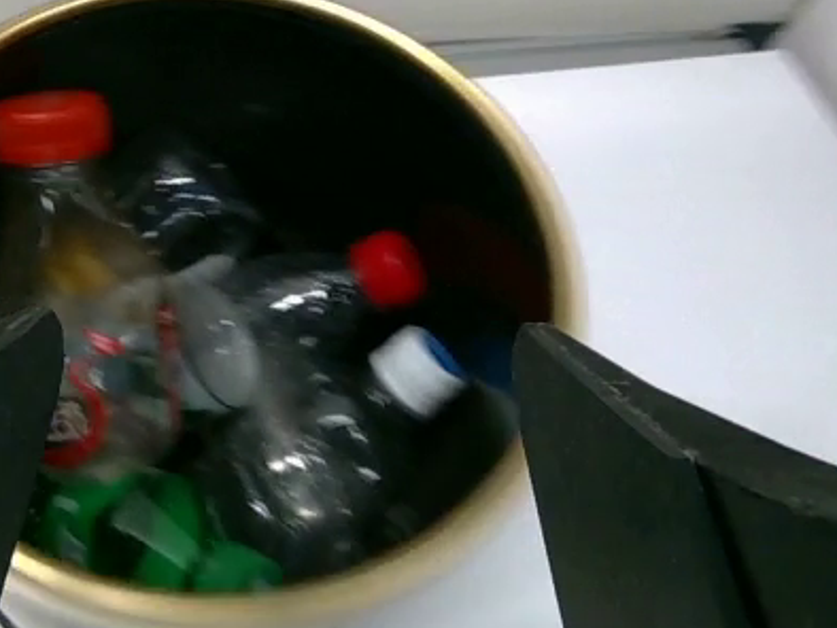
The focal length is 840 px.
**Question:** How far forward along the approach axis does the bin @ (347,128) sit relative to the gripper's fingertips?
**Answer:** 18.0 cm

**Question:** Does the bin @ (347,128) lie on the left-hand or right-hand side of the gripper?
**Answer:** Right

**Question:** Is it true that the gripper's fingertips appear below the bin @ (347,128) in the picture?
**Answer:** Yes

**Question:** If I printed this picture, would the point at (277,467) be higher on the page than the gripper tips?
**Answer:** No

